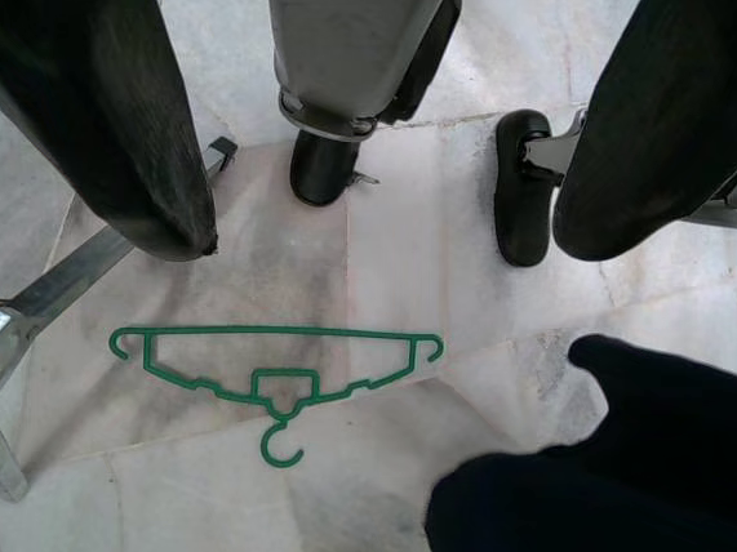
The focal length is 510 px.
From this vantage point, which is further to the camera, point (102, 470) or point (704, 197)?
point (102, 470)

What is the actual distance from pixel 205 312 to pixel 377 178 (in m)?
0.250

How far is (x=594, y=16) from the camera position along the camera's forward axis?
0.666 meters

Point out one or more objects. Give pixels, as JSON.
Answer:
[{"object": "green hanger", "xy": [276, 364]}]

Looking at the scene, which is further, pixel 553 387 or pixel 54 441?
pixel 553 387

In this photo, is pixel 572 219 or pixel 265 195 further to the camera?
pixel 265 195

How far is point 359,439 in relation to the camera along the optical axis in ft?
1.957

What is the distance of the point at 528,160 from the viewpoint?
1.980 ft

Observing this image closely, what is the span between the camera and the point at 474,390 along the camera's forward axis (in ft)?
2.043

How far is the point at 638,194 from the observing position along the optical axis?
0.078 metres

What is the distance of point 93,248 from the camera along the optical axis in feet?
1.259

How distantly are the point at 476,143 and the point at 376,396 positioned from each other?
329 millimetres

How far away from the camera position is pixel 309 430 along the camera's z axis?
0.588m

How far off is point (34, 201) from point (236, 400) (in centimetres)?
29.9

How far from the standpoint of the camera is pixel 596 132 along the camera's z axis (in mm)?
83

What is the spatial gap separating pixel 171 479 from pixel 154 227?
0.570 meters

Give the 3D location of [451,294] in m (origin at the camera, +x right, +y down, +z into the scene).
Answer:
(0.100, 0.023, 0.623)

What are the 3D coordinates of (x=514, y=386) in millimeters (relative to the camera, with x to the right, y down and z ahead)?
(181, 138, 633)
